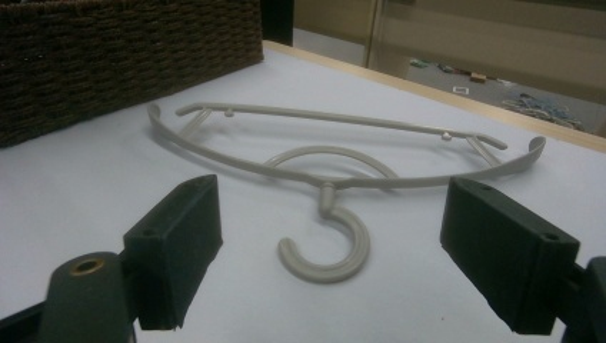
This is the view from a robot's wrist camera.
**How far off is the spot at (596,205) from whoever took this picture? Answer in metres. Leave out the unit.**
0.266

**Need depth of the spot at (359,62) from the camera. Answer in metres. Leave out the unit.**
1.830

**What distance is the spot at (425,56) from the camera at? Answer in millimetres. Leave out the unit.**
1629

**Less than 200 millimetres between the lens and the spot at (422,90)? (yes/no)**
No

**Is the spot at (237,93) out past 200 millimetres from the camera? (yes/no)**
Yes

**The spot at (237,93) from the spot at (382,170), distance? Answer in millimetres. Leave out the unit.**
243

